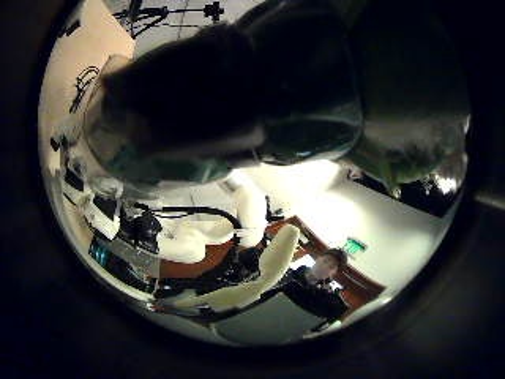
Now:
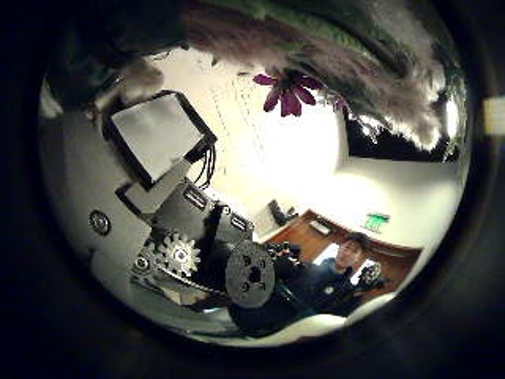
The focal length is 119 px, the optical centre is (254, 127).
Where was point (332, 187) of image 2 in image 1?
[322, 201]
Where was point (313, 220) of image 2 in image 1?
[295, 227]
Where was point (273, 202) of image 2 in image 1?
[267, 198]
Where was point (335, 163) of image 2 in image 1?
[330, 182]
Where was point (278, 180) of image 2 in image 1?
[277, 179]
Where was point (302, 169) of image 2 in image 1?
[301, 176]
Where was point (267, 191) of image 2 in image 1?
[263, 186]
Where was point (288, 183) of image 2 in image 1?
[284, 185]
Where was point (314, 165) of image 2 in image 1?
[313, 175]
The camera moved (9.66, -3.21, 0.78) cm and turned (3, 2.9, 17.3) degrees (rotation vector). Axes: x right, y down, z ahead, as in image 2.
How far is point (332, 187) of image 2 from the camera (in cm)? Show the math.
Same point in image 1: (322, 201)
Lens distortion: too large to triangulate
Estimated depth ≈ 145.8 cm
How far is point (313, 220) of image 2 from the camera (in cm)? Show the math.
Same point in image 1: (295, 227)
Lens distortion: too large to triangulate
Estimated depth ≈ 113.8 cm
